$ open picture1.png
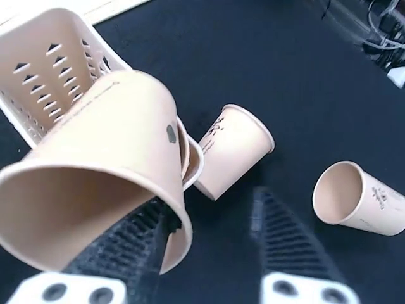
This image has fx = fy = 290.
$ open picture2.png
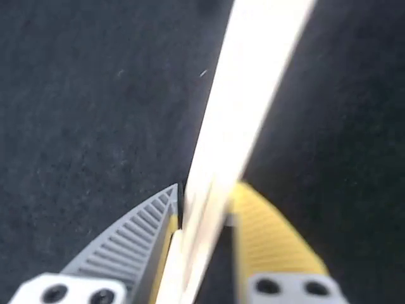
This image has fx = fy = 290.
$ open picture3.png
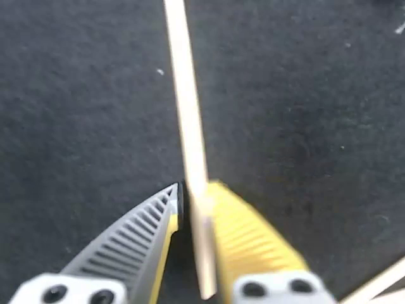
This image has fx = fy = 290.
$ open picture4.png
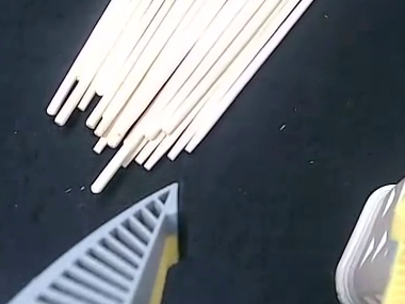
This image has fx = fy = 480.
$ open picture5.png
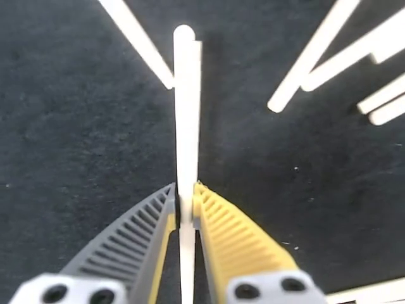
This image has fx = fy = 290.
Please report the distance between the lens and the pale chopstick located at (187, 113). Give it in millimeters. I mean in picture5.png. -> I'd say 107 millimetres.
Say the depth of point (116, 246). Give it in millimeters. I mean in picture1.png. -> Roughly 94 millimetres from the viewpoint.
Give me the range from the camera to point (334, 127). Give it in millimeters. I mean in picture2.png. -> 104 millimetres or so.
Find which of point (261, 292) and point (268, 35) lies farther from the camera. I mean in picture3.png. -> Point (268, 35) is farther.
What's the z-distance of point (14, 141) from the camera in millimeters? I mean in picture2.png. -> 114 millimetres, roughly.
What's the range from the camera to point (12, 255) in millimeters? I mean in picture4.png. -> Estimated at 261 millimetres.
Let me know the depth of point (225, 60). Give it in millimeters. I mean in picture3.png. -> About 113 millimetres.
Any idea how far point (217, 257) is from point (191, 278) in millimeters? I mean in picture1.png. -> My estimate is 35 millimetres.
